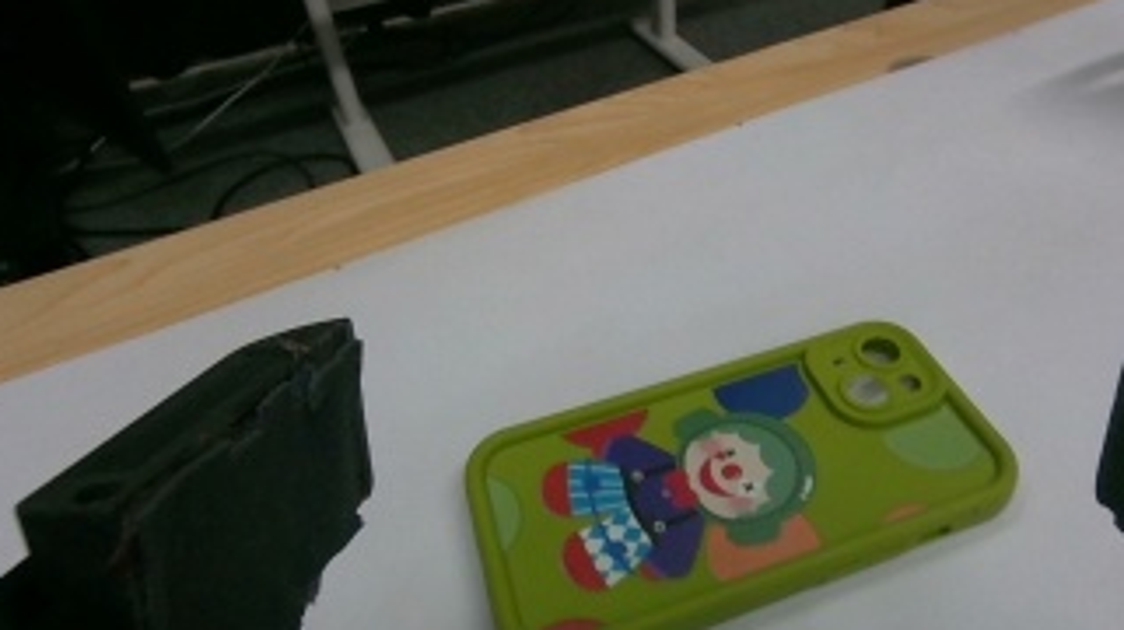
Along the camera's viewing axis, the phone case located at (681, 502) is 21.2 centimetres out.
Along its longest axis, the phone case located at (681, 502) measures 14.9 centimetres.
